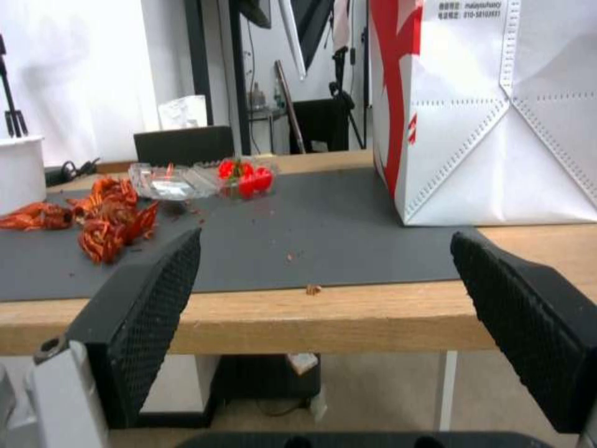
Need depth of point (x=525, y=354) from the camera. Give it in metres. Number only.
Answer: 0.084
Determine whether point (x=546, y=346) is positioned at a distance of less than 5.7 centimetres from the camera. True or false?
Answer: false
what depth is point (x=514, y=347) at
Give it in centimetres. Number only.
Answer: 8.8
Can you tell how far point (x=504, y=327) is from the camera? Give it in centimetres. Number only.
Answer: 9.2
